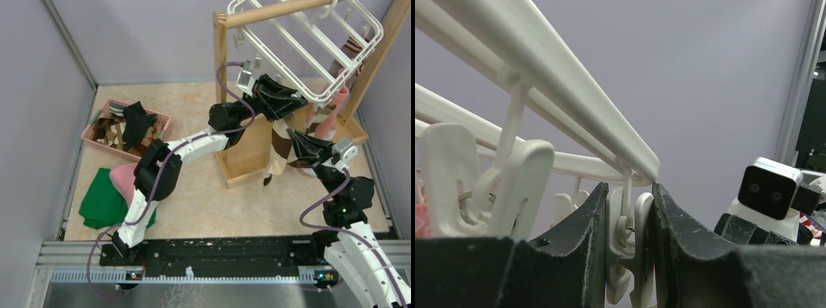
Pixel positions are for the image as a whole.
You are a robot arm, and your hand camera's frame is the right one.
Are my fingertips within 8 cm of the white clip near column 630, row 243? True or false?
true
